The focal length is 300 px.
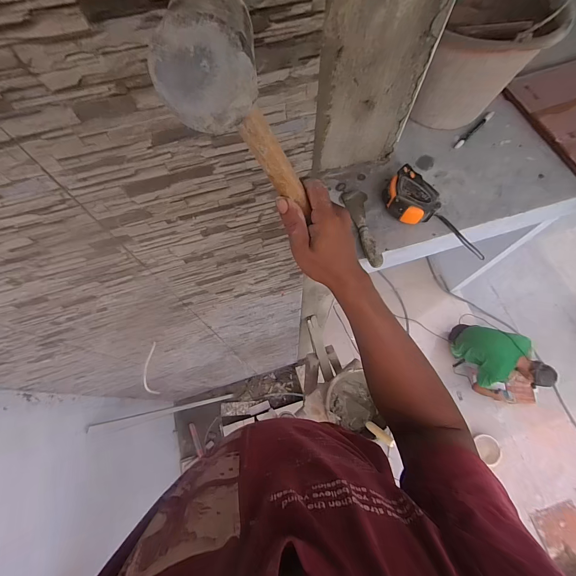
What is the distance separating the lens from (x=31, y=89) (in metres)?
0.332

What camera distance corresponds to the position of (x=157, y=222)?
0.579m

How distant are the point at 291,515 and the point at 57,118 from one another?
0.490 metres

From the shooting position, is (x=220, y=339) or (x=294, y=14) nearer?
(x=294, y=14)

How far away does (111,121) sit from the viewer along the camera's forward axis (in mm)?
387

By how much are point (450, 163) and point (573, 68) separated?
436mm

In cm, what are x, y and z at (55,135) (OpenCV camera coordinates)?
(-29.5, -19.4, 38.3)

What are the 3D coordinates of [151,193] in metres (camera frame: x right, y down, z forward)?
(-0.231, -0.160, 0.509)

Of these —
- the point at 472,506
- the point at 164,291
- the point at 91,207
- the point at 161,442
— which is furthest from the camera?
the point at 161,442

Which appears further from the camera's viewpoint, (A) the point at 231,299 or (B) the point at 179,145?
(A) the point at 231,299

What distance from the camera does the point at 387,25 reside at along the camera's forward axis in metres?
0.385

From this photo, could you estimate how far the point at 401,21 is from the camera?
1.263 ft

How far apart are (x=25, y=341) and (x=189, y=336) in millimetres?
511

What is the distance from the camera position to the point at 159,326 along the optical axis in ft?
3.371

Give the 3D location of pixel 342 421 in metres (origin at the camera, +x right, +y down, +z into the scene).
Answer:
(0.218, 0.533, 1.206)

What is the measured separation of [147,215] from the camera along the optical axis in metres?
0.554

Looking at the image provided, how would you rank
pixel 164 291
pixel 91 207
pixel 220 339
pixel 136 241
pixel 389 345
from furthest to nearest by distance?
pixel 220 339
pixel 164 291
pixel 136 241
pixel 91 207
pixel 389 345

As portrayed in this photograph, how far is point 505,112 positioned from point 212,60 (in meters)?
0.752

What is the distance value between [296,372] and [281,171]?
2740 mm

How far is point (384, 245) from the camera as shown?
563 mm

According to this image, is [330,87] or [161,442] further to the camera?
[161,442]

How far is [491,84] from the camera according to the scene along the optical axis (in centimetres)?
56.0

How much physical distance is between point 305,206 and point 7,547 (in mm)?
1536
